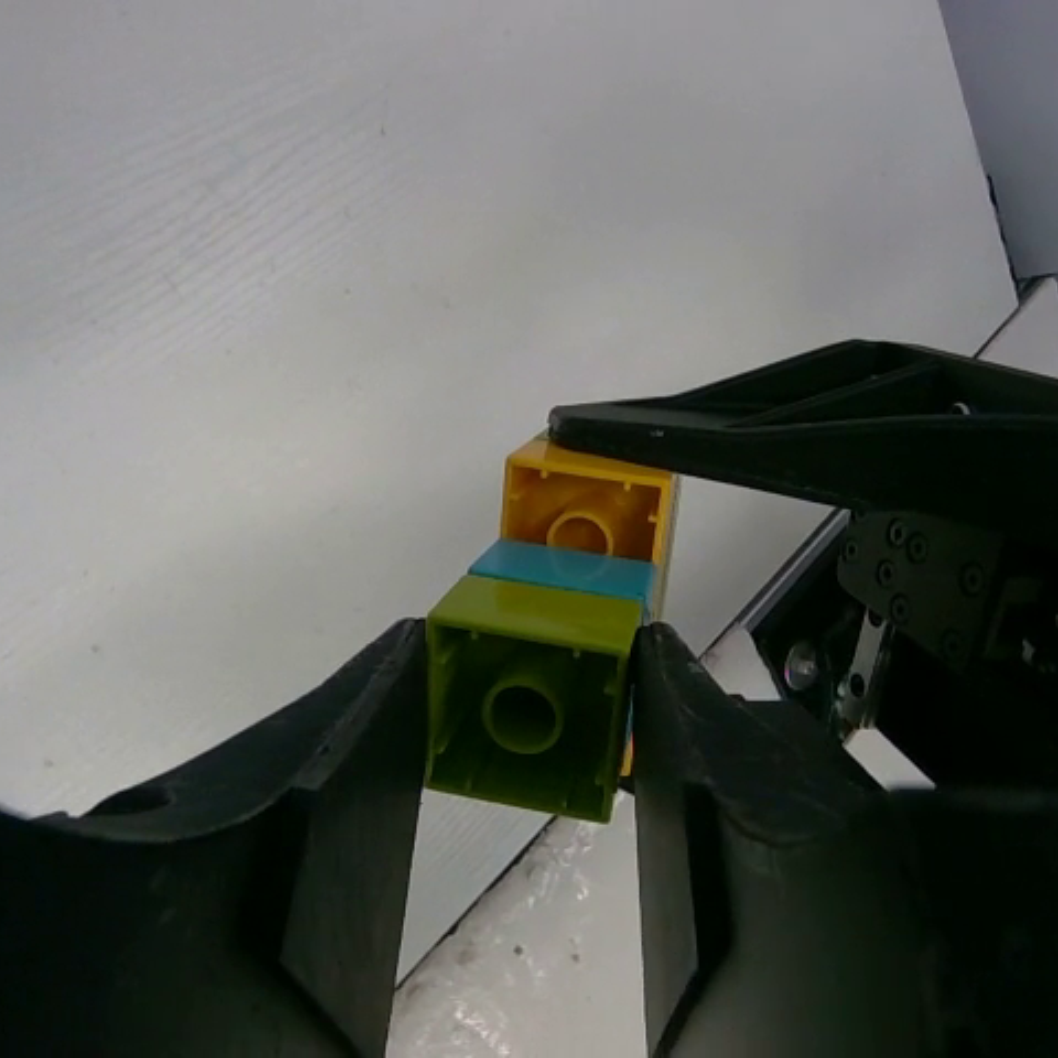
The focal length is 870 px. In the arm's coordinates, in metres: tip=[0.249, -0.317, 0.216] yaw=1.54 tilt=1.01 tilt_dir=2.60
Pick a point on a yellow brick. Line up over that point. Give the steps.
Yellow brick: pixel (587, 512)
Spot straight below the gripper: (524, 640)
Error right in the picture ≈ 0.018 m
Error up in the picture ≈ 0.022 m
Picture right, in the arm's axes = (cos(yaw), sin(yaw)) = (cos(1.54), sin(1.54)) = (0.031, 1.000)
Picture up, in the arm's axes = (-sin(yaw), cos(yaw)) = (-1.000, 0.031)
Move = error right * picture right + error up * picture up = 0.018 * (0.031, 1.000) + 0.022 * (-1.000, 0.031) = (-0.021, 0.019) m
Target = tip + move = (0.249, -0.317) + (-0.021, 0.019) = (0.228, -0.298) m
Distance to move = sqrt((-0.021)^2 + 0.019^2) = 0.028 m
Lined up to begin with (within 0.02 m)? 0.028 >= 0.02, so no
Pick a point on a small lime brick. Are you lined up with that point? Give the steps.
Small lime brick: pixel (532, 710)
Spot straight below the gripper: (524, 640)
Error right in the picture ≈ -0.005 m
Error up in the picture ≈ -0.009 m
Picture right, in the arm's axes = (cos(yaw), sin(yaw)) = (cos(1.54), sin(1.54)) = (0.031, 1.000)
Picture up, in the arm's axes = (-sin(yaw), cos(yaw)) = (-1.000, 0.031)
Move = error right * picture right + error up * picture up = -0.005 * (0.031, 1.000) + (-0.009) * (-1.000, 0.031) = (0.009, -0.005) m
Target = tip + move = (0.249, -0.317) + (0.009, -0.005) = (0.258, -0.322) m
Distance to move = sqrt(0.009^2 + (-0.005)^2) = 0.010 m
Lined up (within 0.02 m)? 0.010 < 0.02, so yes
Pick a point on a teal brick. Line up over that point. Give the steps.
Teal brick: pixel (565, 574)
Spot straight below the gripper: (524, 640)
Error right in the picture ≈ 0.007 m
Error up in the picture ≈ 0.011 m
Picture right, in the arm's axes = (cos(yaw), sin(yaw)) = (cos(1.54), sin(1.54)) = (0.031, 1.000)
Picture up, in the arm's axes = (-sin(yaw), cos(yaw)) = (-1.000, 0.031)
Move = error right * picture right + error up * picture up = 0.007 * (0.031, 1.000) + 0.011 * (-1.000, 0.031) = (-0.011, 0.007) m
Target = tip + move = (0.249, -0.317) + (-0.011, 0.007) = (0.238, -0.310) m
Distance to move = sqrt((-0.011)^2 + 0.007^2) = 0.013 m
Lined up to begin with (within 0.02 m)? 0.013 < 0.02, so yes
